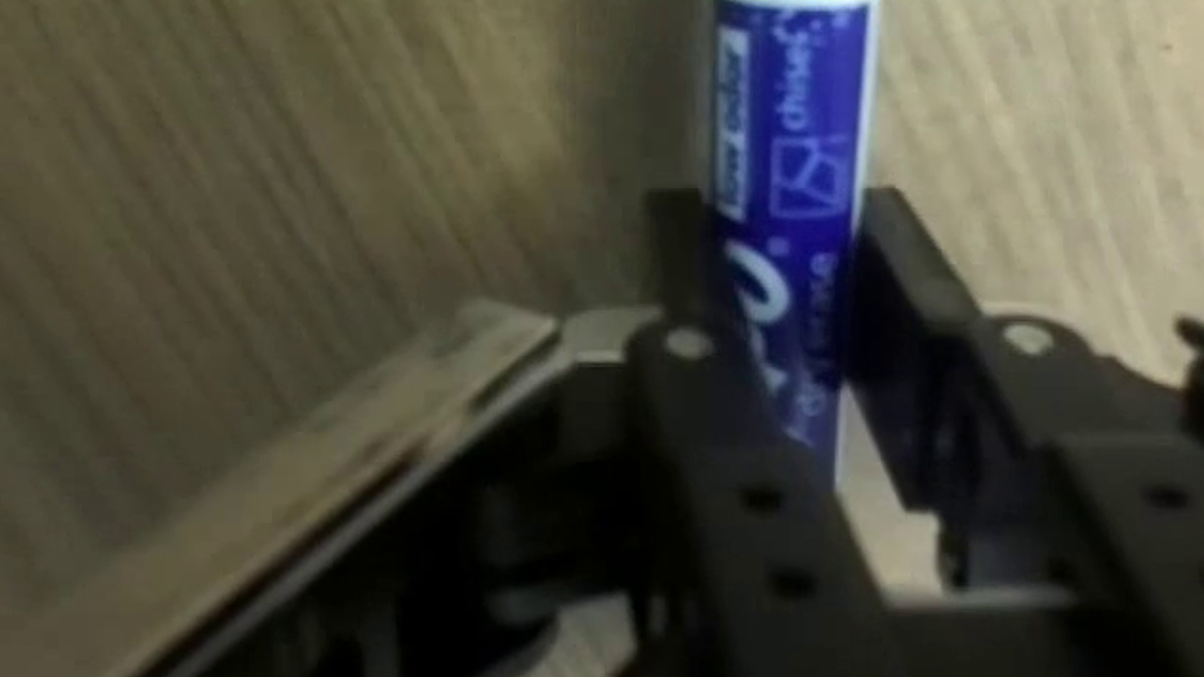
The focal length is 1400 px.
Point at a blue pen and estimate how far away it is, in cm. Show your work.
Location: (799, 107)
Edges: (714, 129), (867, 142)
Size in pixels = √((867 - 714)² + (142 - 129)²) = 154 px
True size ≈ 1.7 cm
Distance from the camera = focal length × true size / size in pixels = 1400 × 1.7 / 154 = 15.5 cm
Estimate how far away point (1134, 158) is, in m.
0.190
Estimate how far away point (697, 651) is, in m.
0.094
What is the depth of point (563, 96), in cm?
18.9
